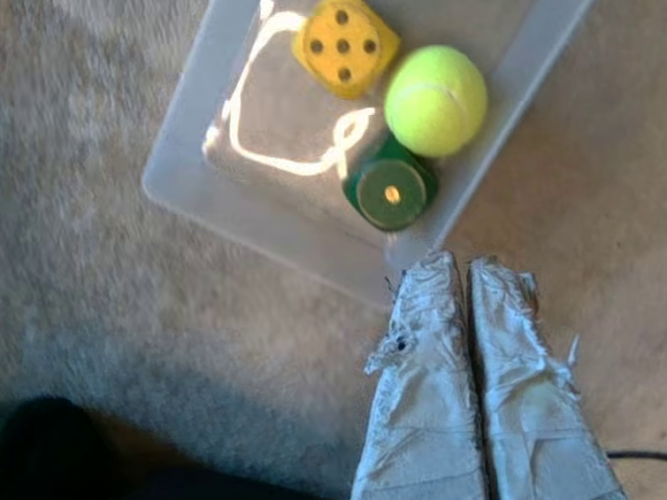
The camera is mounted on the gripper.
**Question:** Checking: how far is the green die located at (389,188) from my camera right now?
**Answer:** Roughly 36.8cm

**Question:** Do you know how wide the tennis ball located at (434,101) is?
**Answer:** Roughly 6.4cm

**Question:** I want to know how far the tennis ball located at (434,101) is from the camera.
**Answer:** Roughly 33.9cm

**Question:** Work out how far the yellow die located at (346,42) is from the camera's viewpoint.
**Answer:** Roughly 33.0cm

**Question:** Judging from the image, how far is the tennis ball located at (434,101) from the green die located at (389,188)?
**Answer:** Roughly 6.1cm

